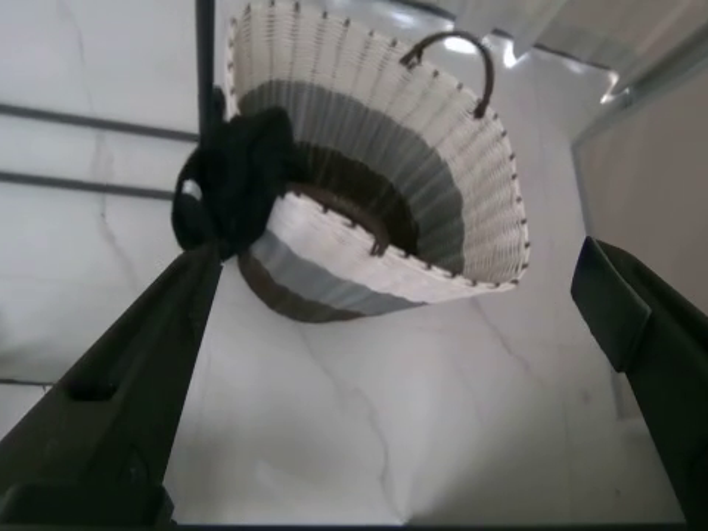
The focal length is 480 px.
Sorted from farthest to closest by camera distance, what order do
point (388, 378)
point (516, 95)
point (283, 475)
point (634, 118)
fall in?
1. point (516, 95)
2. point (634, 118)
3. point (388, 378)
4. point (283, 475)

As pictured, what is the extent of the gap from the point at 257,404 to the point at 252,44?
25.00 inches

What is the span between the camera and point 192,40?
3.688 ft

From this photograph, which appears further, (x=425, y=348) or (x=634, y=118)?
(x=634, y=118)

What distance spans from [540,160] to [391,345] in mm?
723

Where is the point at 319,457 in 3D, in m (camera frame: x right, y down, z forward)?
(-0.067, 0.376, 0.931)

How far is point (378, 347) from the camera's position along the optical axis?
1031mm

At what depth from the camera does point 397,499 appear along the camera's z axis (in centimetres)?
95.1

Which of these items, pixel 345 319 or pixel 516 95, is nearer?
pixel 345 319

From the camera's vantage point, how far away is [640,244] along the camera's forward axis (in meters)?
1.163

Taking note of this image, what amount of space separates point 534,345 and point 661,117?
0.646 m

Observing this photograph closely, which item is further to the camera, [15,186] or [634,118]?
[634,118]

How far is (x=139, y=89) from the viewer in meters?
1.048

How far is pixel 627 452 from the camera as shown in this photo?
1.139 m

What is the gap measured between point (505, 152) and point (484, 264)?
0.171 meters

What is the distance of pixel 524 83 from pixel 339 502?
1.250m

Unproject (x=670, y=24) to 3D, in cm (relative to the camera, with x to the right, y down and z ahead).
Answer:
(90.4, -68.9, 133.3)

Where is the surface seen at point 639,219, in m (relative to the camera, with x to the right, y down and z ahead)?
(0.715, -0.116, 1.176)

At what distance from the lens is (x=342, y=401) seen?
0.975m

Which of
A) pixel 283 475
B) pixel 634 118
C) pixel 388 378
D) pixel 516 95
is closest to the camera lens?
pixel 283 475

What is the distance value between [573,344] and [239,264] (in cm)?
83.2

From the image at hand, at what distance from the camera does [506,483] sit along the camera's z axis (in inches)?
40.41

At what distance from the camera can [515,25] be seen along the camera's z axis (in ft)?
4.501
